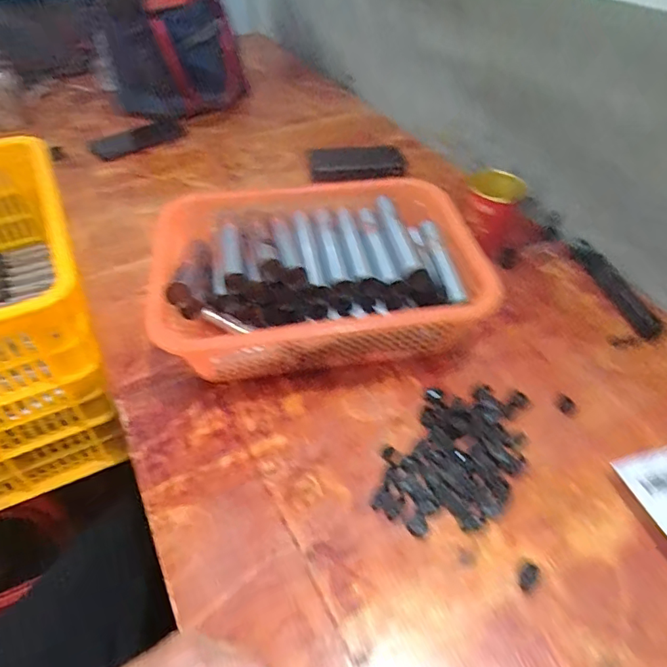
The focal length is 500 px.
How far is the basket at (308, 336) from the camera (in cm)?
57.3
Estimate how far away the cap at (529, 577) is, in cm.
38.5
